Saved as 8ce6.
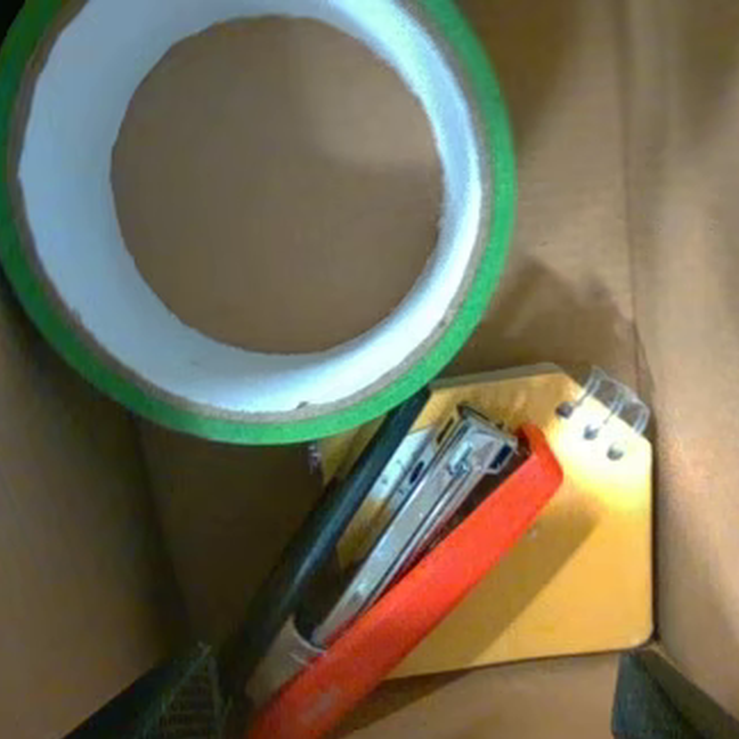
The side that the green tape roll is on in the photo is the left.
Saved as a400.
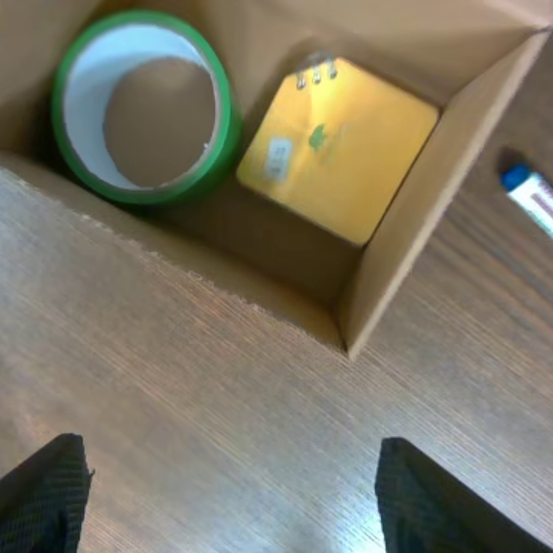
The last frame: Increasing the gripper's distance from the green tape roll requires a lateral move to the right.
